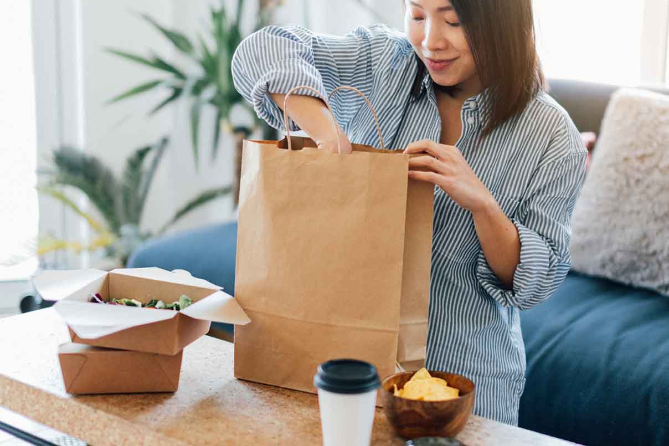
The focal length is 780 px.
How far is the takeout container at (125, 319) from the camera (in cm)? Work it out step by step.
Opposite edges: (55, 311), (244, 311)
Physical size ~ 23.0 cm
Apparent size = 244 - 55 = 189 px
Depth = focal length * physical size / apparent size = 780 * 23.0 / 189 = 94.9 cm
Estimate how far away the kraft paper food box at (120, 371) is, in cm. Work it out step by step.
Opposite edges: (59, 366), (182, 366)
Physical size ~ 15.0 cm
Apparent size = 182 - 59 = 123 px
Depth = focal length * physical size / apparent size = 780 * 15.0 / 123 = 95.1 cm
